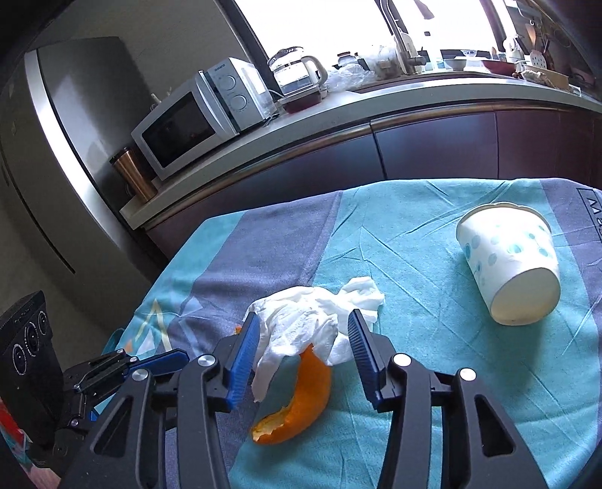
measured depth of the spot at pixel x=361, y=427 - 107mm
depth at the cloth located at x=414, y=263 - 173mm
camera depth of the spot at pixel x=491, y=268 - 101mm
spatial distance the spot at pixel x=290, y=213 to the cloth located at x=414, y=263 - 178mm
which farther the spot at pixel x=444, y=125 vs the spot at pixel x=290, y=213 - the spot at pixel x=444, y=125
depth at the spot at pixel x=118, y=316 - 873mm
distance between the spot at pixel x=361, y=427 and the spot at pixel x=118, y=316 - 1248mm
nearer item, the spot at pixel x=205, y=300 vs the spot at pixel x=424, y=265 - the spot at pixel x=424, y=265
